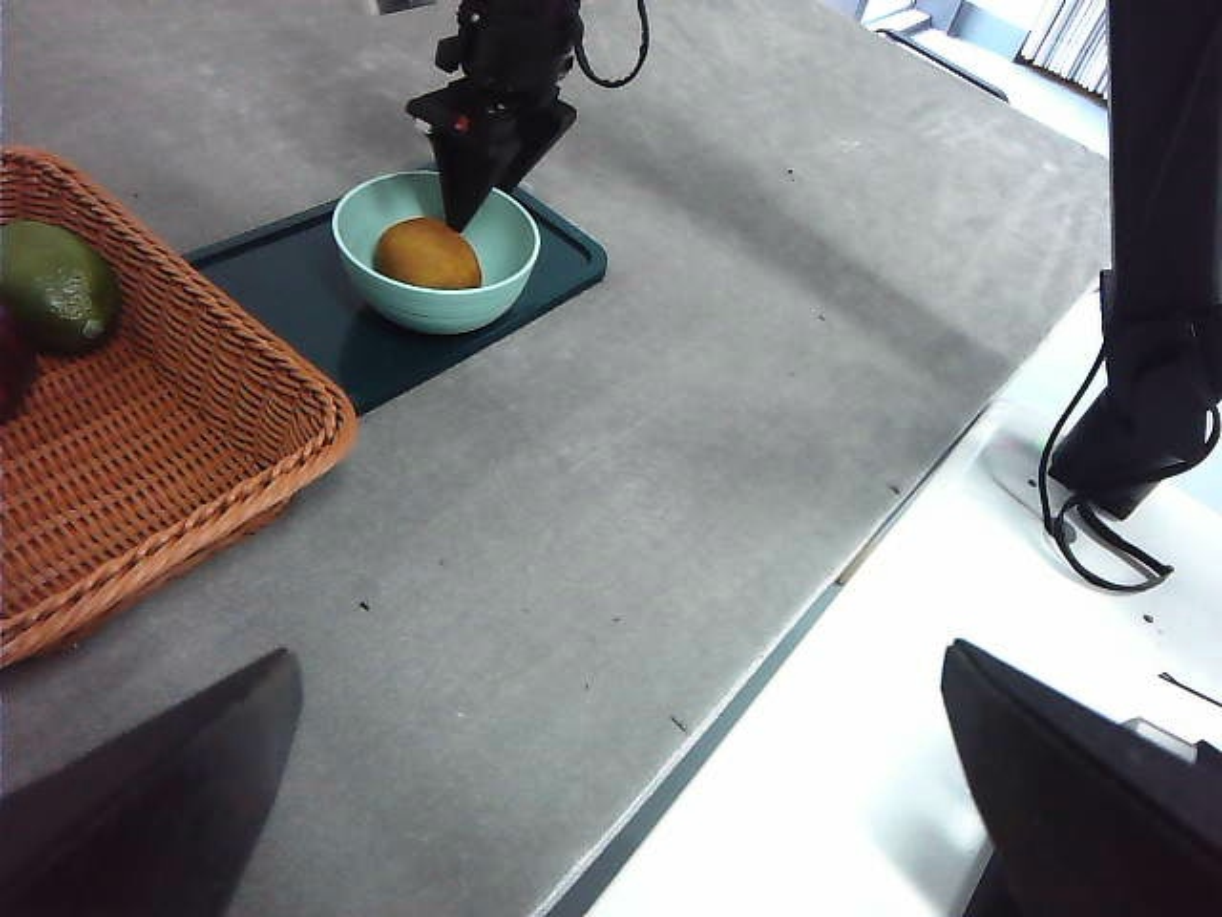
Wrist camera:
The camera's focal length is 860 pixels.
Input: Width across the orange-brown fruit at [426, 251], please. Report lengths in millimeters.
Output: 61 mm
Input: i need the depth for the orange-brown fruit at [426, 251]
Report lengths in millimeters.
Output: 520 mm
